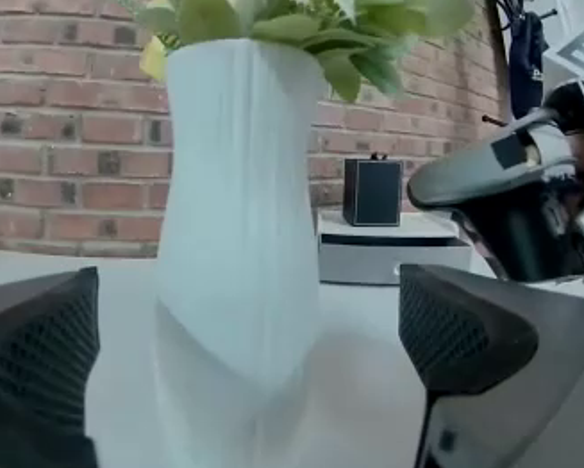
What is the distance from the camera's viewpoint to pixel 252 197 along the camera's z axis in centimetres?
10.3

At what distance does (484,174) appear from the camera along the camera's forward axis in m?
0.154

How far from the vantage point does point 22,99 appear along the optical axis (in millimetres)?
290

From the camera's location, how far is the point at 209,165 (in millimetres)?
98

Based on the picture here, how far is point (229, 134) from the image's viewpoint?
0.093m

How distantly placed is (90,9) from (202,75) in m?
0.505

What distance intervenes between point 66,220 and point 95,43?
0.330 m

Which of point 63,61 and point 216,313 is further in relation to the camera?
point 63,61

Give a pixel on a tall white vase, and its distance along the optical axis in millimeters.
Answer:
(238,138), 94 millimeters

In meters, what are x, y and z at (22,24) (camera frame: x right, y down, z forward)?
(-0.484, -0.336, 0.237)

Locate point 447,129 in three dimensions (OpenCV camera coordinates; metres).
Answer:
(0.512, -0.305, 0.779)

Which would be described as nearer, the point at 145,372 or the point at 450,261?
the point at 145,372

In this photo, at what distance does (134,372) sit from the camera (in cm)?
23.0

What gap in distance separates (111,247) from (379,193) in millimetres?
494

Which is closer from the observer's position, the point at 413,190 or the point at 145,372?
the point at 413,190

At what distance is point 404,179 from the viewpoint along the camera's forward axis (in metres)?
0.726

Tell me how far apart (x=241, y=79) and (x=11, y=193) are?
1.752ft

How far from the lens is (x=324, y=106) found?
0.557m
